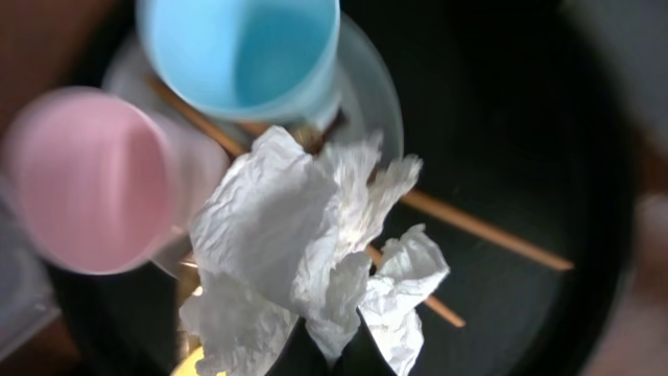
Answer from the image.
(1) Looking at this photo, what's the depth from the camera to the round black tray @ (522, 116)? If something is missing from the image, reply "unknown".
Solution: 8.0 in
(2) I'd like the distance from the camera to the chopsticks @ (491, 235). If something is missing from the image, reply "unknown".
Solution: 8.3 in
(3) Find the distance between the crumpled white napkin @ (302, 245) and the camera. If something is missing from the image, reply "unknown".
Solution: 4.6 in
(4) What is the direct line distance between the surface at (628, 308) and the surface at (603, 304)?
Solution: 1.2 in
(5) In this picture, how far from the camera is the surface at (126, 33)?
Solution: 8.7 in
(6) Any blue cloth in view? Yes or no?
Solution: no
